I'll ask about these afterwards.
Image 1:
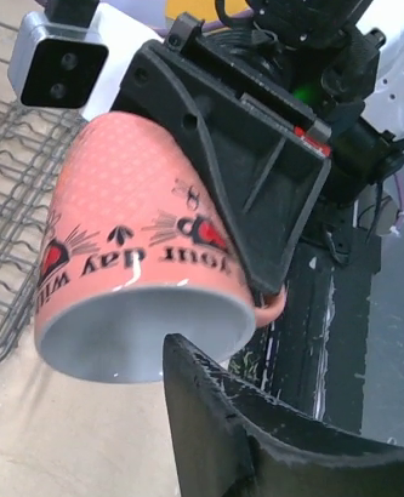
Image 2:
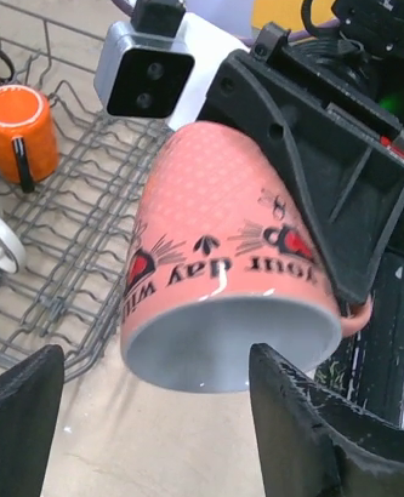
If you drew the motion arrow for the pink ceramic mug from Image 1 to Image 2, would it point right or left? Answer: Right
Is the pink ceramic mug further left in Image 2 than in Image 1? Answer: No
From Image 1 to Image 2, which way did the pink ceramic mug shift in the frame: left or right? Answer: Right
